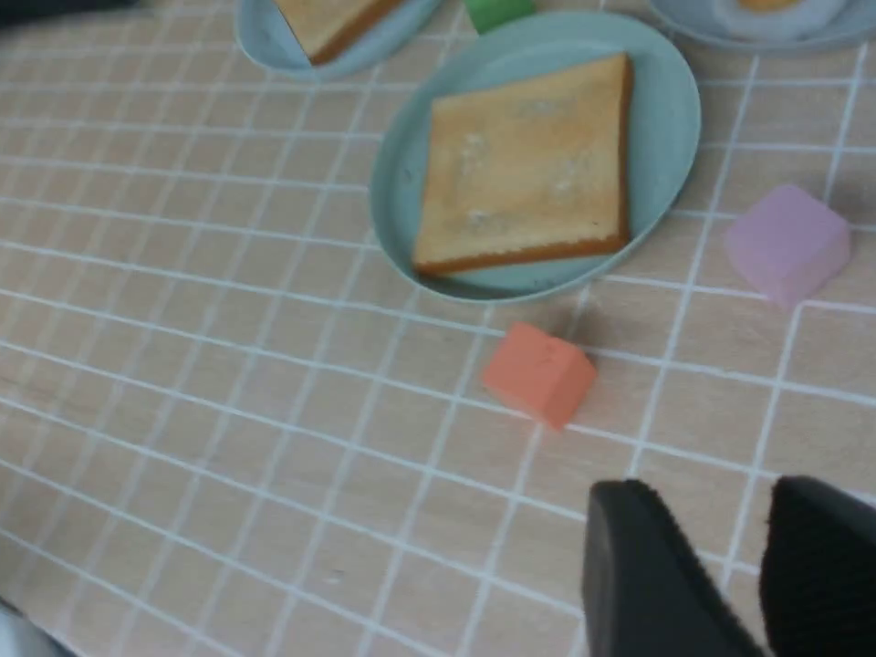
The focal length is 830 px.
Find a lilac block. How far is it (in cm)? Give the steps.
Location: (786, 241)
Endpoints: (751, 206), (827, 281)
Apparent size = √((827 − 751)² + (281 − 206)²) = 107 px
Real size ≈ 4.6 cm
Distance = focal length × real size / apparent size = 830 × 4.6 / 107 = 35.7 cm
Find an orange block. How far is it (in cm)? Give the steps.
Location: (540, 373)
Endpoints: (495, 350), (583, 398)
Apparent size = √((583 − 495)² + (398 − 350)²) = 100 px
Real size ≈ 4.7 cm
Distance = focal length × real size / apparent size = 830 × 4.7 / 100 = 39.0 cm
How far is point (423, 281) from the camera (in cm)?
46.1
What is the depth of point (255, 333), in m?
0.521
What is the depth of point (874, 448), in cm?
33.5
